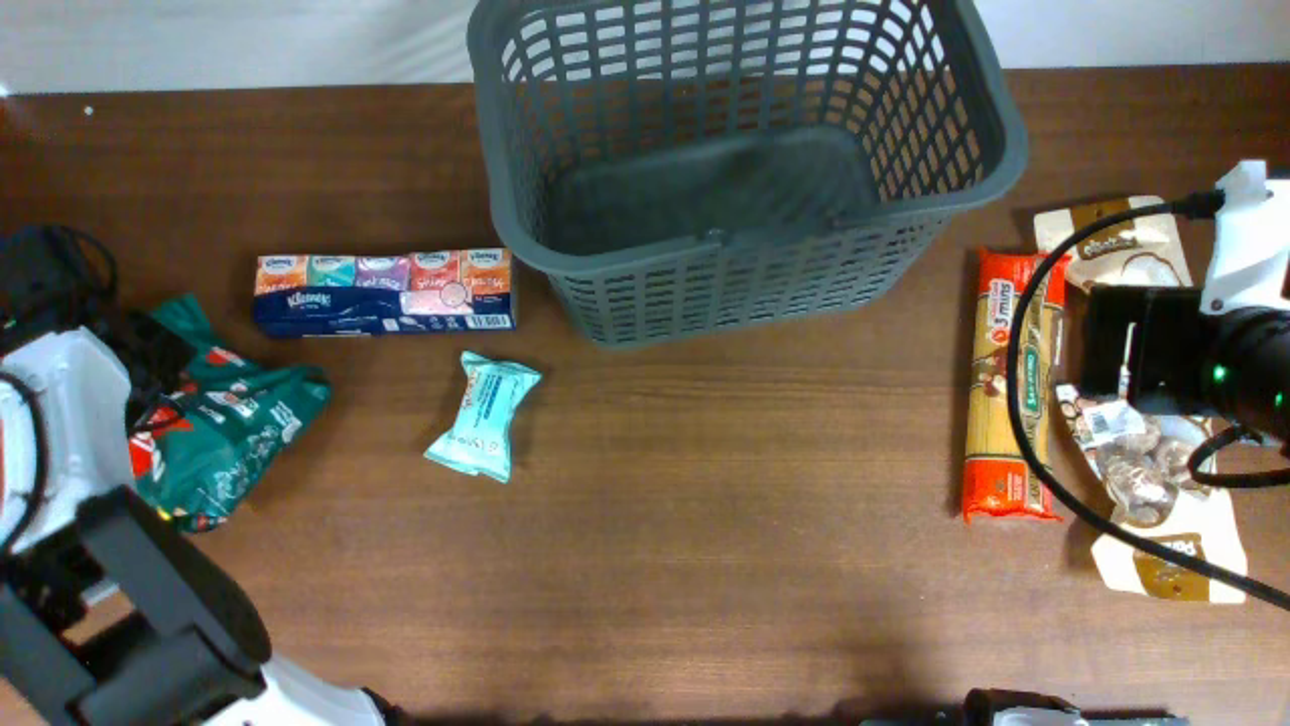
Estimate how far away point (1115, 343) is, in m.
0.511
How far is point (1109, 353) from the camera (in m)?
0.512
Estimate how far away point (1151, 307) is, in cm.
48.4
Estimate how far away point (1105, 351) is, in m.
0.512
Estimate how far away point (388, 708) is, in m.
0.722
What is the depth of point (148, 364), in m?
0.722
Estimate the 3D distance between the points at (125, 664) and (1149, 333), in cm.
55.8
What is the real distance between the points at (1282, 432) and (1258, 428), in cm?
4.2
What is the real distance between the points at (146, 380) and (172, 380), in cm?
4.8
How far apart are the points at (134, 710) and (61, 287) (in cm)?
33.6
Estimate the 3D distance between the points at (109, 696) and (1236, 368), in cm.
57.9
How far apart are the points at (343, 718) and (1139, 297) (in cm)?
57.4
